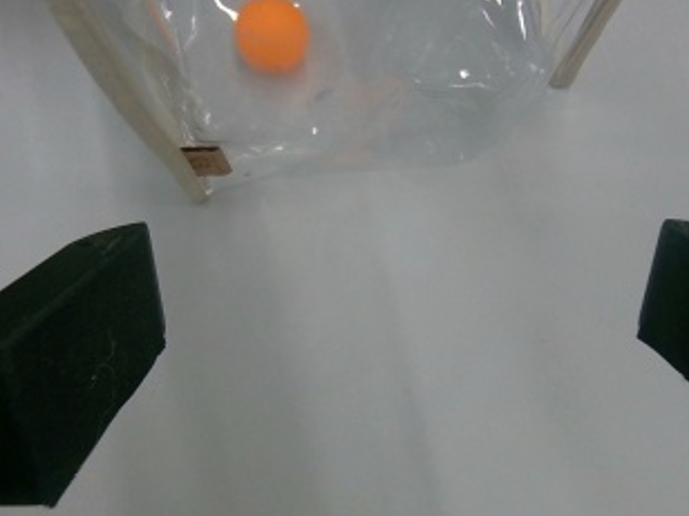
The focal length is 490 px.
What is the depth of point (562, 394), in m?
0.259
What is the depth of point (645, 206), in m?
0.276
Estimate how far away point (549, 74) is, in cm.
28.9
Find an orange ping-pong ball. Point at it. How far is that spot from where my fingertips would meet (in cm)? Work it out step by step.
Where the fingertips would meet: pixel (404, 276), depth: about 11.2 cm
Orange ping-pong ball: pixel (274, 32), depth: about 27.0 cm
Forward = object depth - fingertip depth = 27.0 - 11.2 = 15.8 cm
Right of the fingertips: about -6.0 cm
Down from the fingertips: about -12.7 cm
Total distance = sqrt(forward^2 + right^2 + down^2) = sqrt(15.8^2 + (-6.0)^2 + (-12.7)^2) = 21.1 cm
